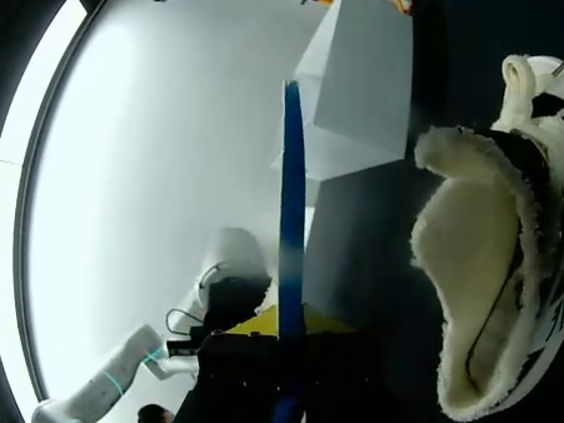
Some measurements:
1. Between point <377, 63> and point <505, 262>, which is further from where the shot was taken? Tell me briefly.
It's point <377, 63>.
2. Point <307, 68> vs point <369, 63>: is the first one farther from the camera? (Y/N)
Y
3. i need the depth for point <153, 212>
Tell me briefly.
Estimated at 1389 mm.
